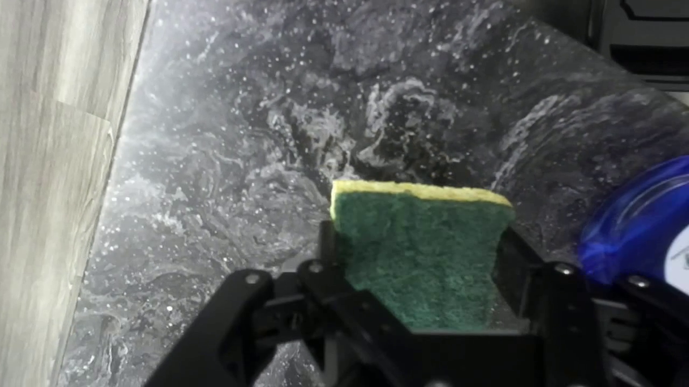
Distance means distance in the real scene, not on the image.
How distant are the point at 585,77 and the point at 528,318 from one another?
114 mm

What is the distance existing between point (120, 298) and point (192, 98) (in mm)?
128

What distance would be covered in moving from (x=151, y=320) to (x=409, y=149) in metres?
0.18

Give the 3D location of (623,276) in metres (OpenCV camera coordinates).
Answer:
(0.083, 0.024, 0.118)

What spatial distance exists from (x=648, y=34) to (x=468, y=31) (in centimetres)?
21.8

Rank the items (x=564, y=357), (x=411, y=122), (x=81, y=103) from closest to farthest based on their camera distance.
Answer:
1. (x=564, y=357)
2. (x=411, y=122)
3. (x=81, y=103)

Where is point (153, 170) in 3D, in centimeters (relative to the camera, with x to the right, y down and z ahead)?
(-9.3, -1.2, 19.2)

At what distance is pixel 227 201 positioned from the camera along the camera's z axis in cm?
19.9

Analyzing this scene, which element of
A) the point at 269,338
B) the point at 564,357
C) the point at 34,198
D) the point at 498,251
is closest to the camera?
the point at 564,357

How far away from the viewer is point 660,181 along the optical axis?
0.605 ft

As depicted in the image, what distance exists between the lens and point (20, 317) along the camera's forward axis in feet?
4.68

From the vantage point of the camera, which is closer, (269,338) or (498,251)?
(269,338)

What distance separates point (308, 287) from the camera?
0.366ft

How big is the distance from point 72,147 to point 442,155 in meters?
1.30

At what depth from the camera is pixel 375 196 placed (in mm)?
150

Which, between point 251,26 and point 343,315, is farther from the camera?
point 251,26

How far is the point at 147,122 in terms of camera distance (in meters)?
0.18

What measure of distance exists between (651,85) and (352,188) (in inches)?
5.79

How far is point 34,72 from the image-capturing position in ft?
3.51

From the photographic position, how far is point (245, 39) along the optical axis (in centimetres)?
16.6

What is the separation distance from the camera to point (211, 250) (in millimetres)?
212

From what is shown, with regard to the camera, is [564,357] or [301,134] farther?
[301,134]

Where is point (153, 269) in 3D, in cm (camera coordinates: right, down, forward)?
(-10.4, 4.0, 21.7)
